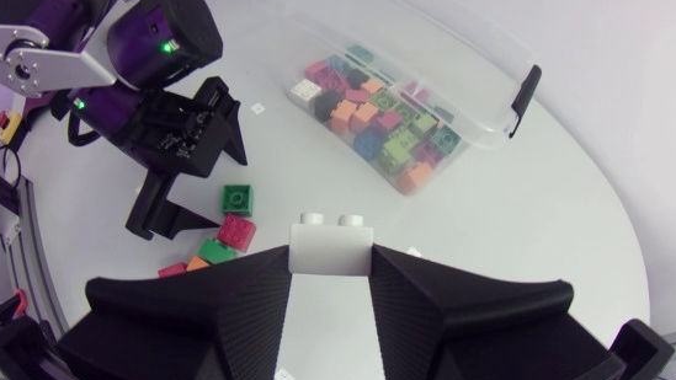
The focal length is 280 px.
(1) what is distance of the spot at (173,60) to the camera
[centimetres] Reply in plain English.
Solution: It's about 12.7 cm away.
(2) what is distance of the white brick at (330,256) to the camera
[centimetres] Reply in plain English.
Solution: It's about 10.1 cm away.
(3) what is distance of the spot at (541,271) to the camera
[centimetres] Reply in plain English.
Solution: It's about 30.8 cm away.
